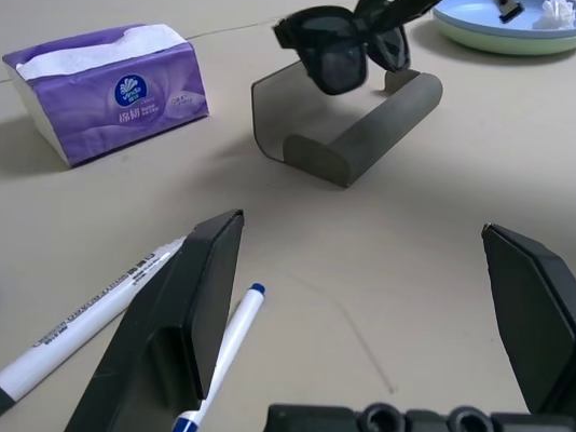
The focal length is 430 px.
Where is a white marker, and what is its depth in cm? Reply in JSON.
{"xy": [57, 346], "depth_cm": 19.6}
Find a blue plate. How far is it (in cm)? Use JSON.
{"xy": [467, 9], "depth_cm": 56.2}
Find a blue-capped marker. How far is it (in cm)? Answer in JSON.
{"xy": [187, 424], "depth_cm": 17.6}
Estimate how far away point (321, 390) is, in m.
0.19
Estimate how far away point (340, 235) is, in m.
0.26
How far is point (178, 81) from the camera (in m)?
0.34
